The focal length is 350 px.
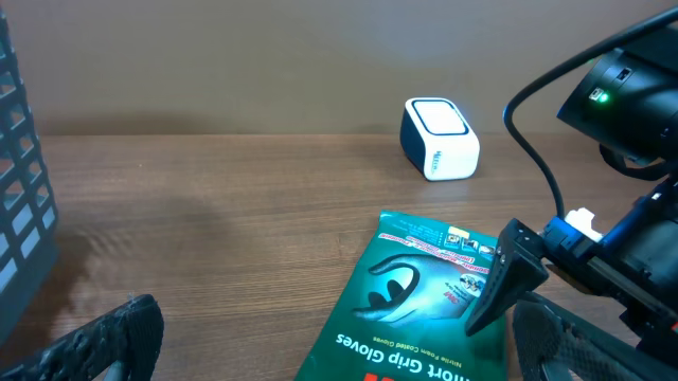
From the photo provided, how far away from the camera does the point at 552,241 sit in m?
0.21

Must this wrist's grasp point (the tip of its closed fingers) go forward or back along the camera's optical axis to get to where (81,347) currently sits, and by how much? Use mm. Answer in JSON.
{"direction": "back", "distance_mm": 30}

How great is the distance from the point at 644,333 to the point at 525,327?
0.15 m

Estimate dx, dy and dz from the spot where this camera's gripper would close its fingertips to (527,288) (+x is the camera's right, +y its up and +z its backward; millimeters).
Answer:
(110, -23, -105)

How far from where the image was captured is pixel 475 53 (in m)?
0.59

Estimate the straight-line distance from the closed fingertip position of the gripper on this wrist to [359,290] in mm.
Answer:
206

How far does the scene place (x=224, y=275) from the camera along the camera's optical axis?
12.55 inches

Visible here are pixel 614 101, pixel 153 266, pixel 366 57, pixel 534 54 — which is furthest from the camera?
pixel 534 54

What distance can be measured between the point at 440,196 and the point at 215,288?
0.31 metres

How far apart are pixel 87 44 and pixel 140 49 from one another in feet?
0.23

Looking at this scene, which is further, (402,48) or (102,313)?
(402,48)

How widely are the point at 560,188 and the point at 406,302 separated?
37.5 cm

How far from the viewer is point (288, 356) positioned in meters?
0.26

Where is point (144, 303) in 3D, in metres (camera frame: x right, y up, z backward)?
(-0.049, -0.028, -0.085)

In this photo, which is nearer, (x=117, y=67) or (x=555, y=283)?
(x=555, y=283)

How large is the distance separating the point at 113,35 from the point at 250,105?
0.683ft

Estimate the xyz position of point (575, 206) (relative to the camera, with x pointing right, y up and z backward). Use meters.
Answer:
(0.324, -0.021, -0.470)

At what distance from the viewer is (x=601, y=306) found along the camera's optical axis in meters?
0.32

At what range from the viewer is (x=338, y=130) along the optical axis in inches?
24.48

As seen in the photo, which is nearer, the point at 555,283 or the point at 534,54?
the point at 555,283

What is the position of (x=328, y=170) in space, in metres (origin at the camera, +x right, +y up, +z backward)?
(-0.018, 0.030, -0.502)

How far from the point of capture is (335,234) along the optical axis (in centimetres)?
38.2

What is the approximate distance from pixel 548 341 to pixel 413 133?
0.45 m

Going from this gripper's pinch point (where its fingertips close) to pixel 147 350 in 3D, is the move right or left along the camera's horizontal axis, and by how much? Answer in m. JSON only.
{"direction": "left", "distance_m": 0.048}

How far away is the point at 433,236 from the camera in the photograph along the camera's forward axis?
354 mm

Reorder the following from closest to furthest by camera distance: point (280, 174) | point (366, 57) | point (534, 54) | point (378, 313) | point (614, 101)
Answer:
1. point (614, 101)
2. point (378, 313)
3. point (280, 174)
4. point (366, 57)
5. point (534, 54)

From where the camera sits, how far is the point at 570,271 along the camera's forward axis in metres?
0.20
